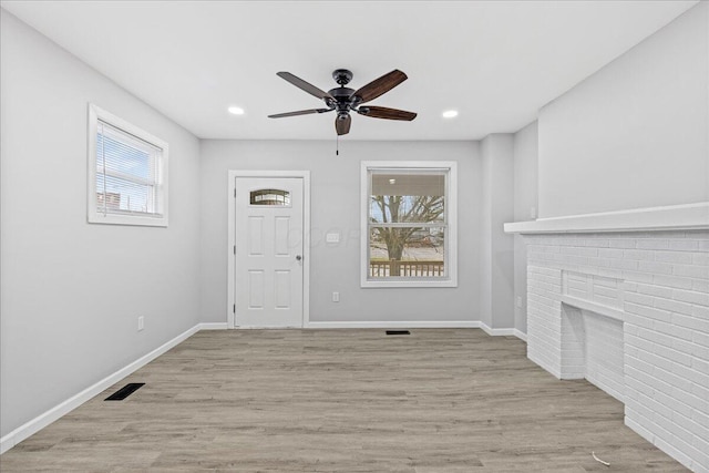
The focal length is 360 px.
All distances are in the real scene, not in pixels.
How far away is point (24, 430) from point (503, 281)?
453cm

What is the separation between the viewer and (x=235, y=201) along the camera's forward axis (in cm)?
473

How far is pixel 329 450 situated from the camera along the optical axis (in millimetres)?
2055

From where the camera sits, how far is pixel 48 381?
2320mm

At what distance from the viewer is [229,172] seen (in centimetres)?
471

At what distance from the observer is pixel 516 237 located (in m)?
4.36

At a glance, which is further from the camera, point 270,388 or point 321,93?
point 270,388

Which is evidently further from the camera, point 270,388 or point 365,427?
point 270,388

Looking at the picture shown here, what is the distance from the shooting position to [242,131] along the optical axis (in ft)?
14.2

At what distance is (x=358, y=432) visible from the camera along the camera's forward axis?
224 cm

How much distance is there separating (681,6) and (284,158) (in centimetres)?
391

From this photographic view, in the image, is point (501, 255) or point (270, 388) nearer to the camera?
point (270, 388)

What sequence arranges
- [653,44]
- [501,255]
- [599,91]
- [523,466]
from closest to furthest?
[523,466] → [653,44] → [599,91] → [501,255]

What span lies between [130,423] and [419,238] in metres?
3.71

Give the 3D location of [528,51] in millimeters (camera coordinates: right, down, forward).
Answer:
(1203, -1276, 2465)

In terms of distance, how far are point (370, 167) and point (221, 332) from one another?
2893 millimetres

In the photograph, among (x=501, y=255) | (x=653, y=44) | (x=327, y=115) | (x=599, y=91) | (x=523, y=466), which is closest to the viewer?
(x=523, y=466)

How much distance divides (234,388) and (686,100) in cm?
363

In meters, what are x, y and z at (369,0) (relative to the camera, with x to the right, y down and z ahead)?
(0.08, -1.28, 1.94)

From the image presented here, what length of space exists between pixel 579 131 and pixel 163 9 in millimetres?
3140

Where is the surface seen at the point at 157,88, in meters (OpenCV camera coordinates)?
(-1.69, -1.28, 3.07)

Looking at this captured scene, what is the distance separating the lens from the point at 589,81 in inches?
113

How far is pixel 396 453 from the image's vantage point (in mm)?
2020
